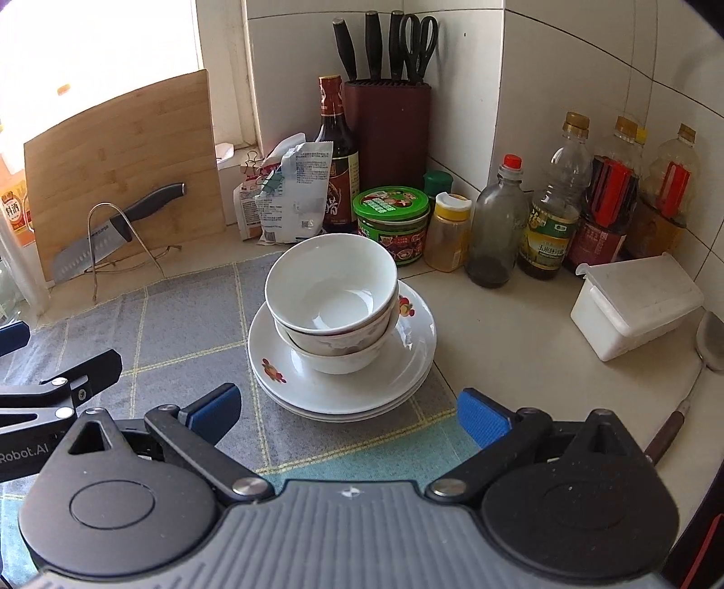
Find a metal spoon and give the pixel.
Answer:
(711,340)

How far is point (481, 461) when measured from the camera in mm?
65

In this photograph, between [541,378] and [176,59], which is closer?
[541,378]

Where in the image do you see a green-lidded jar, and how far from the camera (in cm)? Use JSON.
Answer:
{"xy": [391, 222], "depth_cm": 40.5}

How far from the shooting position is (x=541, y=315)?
1.259 feet

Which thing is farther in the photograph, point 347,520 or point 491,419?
point 491,419

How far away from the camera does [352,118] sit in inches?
16.55

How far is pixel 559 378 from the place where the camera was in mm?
316

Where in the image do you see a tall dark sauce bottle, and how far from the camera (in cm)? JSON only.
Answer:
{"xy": [336, 149], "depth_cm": 42.4}

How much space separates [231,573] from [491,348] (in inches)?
14.28

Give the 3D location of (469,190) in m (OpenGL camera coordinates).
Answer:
(0.163, 0.165, -0.421)

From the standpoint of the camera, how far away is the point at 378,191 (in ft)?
1.518

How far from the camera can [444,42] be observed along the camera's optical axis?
1.116 feet

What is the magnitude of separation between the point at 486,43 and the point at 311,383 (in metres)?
0.423

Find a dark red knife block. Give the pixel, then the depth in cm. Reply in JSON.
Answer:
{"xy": [389, 131], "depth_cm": 43.3}

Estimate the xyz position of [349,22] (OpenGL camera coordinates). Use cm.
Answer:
(0.0, 44.8, -38.1)

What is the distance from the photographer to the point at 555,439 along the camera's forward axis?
75 mm

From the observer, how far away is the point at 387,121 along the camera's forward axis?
16.63 inches

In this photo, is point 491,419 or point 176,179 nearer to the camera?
point 491,419

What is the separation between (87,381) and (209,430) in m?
0.073

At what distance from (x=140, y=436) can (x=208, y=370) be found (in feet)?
0.932

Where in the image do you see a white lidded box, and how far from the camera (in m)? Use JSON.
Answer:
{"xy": [634, 303], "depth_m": 0.284}
